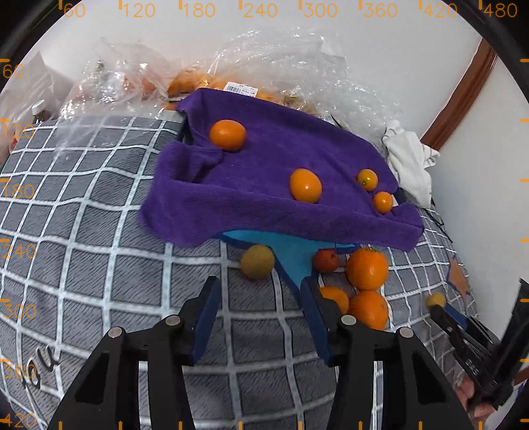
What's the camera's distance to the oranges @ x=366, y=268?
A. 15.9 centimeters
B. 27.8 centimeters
A

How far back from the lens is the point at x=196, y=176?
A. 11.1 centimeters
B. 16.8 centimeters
B

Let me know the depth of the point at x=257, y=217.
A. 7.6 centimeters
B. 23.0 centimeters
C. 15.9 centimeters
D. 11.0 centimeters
C

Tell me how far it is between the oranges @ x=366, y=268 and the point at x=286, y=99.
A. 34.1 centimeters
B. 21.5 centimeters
A

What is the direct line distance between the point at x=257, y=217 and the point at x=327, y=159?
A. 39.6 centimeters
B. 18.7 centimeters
B

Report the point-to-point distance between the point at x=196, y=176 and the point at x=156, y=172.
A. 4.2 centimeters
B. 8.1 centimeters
A

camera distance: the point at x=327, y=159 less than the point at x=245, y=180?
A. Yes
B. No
B

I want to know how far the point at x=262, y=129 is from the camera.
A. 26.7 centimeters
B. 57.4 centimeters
A

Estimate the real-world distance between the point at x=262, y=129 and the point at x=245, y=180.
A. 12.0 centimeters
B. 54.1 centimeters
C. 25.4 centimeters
A

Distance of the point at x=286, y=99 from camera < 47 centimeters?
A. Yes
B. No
A

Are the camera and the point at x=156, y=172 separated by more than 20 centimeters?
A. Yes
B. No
B

